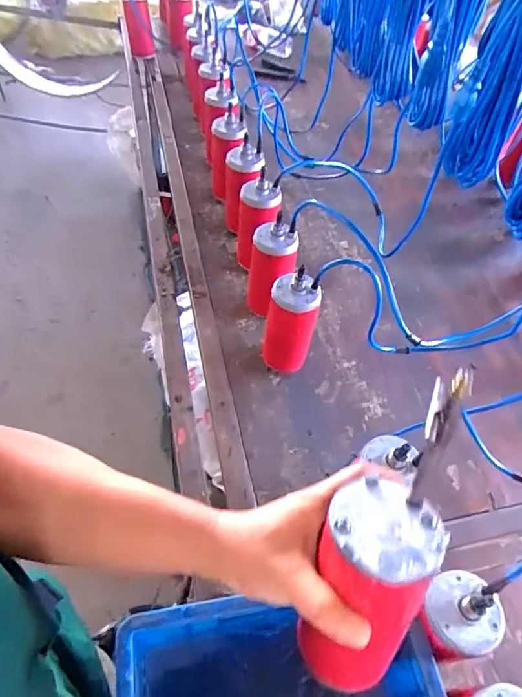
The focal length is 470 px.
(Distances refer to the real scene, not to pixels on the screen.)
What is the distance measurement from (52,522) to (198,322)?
1.840 feet

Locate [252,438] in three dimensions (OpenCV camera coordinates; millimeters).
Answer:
(-12, 138, 730)

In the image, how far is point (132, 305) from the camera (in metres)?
1.869

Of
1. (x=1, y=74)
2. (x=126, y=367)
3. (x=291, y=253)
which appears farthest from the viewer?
(x=1, y=74)

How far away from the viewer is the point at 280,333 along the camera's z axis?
0.758m

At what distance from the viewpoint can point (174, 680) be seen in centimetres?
54.1

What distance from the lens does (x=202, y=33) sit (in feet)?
4.247

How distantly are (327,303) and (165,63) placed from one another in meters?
1.185

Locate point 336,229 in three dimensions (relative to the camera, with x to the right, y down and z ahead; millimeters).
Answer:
(168, -264, 1048)

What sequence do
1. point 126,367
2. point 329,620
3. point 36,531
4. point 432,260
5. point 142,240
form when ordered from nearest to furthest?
point 329,620 < point 36,531 < point 432,260 < point 126,367 < point 142,240

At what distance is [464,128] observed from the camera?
604 mm

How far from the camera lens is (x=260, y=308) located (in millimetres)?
889

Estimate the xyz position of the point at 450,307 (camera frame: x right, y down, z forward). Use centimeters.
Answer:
(37.6, -8.1, 93.8)

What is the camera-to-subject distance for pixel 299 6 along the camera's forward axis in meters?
1.147

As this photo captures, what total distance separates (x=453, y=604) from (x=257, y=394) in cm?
41.3

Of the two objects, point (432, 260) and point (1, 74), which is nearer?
point (432, 260)

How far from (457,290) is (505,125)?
1.294 feet

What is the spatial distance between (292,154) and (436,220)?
0.381m

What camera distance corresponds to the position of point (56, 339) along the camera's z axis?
6.138ft

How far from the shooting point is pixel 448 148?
0.649m

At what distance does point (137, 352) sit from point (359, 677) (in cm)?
157.2

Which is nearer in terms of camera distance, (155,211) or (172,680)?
(172,680)

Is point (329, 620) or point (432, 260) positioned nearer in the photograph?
point (329, 620)
